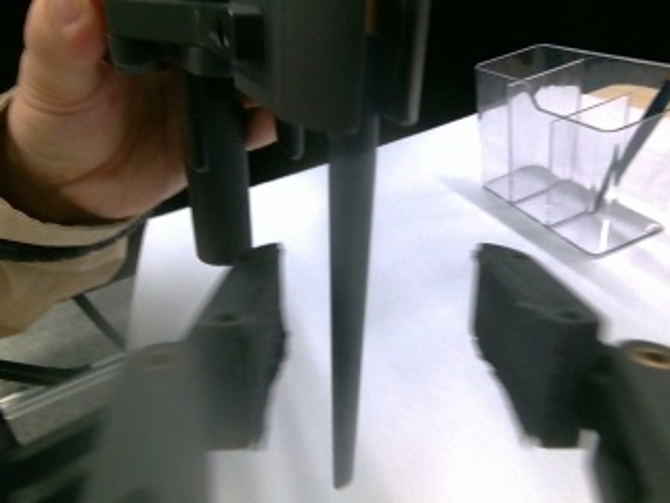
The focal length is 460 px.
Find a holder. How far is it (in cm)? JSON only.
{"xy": [581, 151], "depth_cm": 26.2}
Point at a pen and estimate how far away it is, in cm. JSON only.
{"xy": [668, 91], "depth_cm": 23.5}
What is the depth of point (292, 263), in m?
0.361
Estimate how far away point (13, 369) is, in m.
1.319
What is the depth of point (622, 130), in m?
0.244
